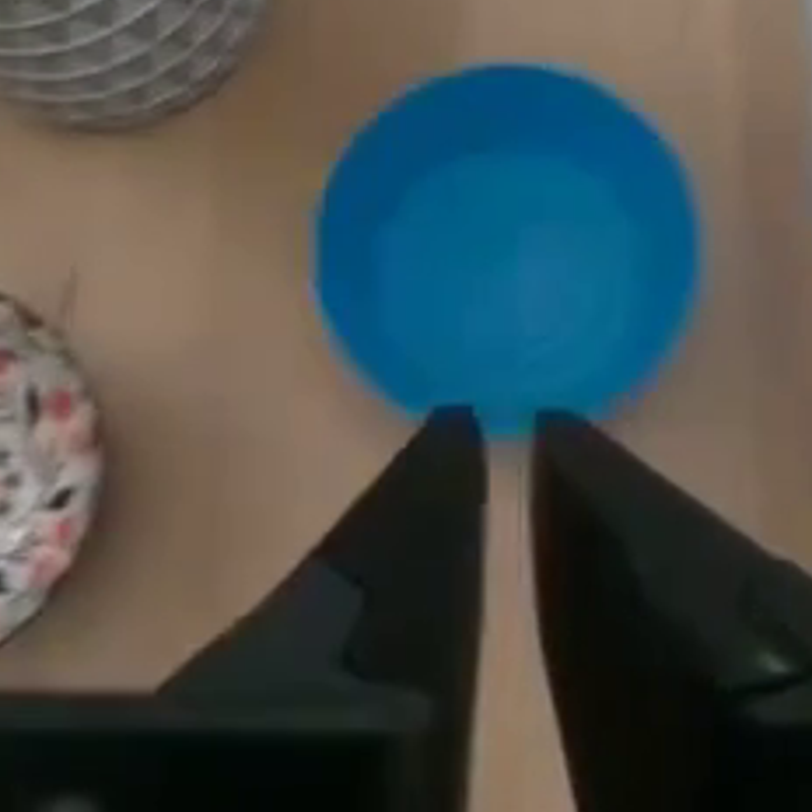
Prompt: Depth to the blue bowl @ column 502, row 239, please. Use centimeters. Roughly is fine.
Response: Estimated at 40 centimeters.

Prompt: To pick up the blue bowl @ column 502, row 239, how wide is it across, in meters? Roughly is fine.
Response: My estimate is 0.12 meters.

